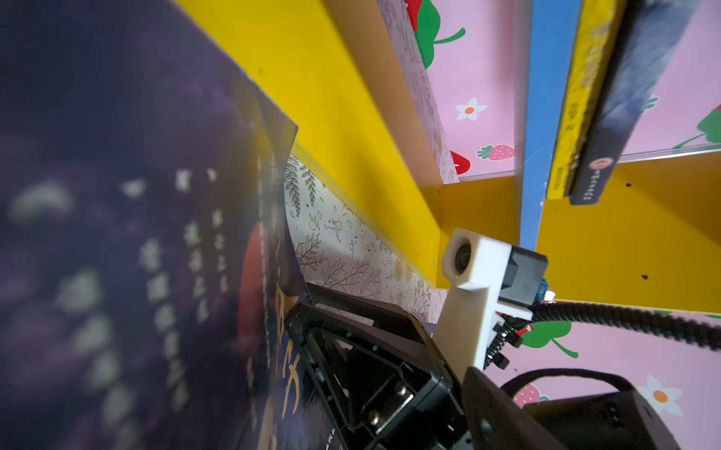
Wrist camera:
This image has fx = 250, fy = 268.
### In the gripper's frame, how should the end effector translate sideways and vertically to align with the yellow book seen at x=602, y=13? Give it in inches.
3.1in to the right and 4.3in up

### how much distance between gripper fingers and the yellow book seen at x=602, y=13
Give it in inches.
roughly 5.5in

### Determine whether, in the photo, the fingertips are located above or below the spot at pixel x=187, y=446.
above

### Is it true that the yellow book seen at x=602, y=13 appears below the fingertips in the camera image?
no

